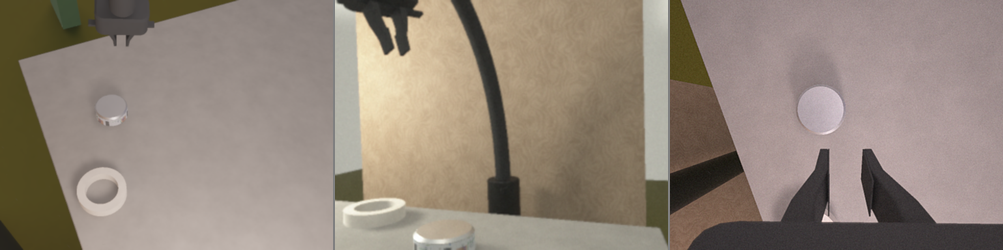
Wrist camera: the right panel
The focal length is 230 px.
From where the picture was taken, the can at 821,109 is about 38 cm away.
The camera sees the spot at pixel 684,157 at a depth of 73 cm.
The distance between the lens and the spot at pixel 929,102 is 41 cm.
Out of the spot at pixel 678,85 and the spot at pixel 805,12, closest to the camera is the spot at pixel 805,12.
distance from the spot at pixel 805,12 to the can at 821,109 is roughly 18 cm
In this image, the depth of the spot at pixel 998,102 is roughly 41 cm.
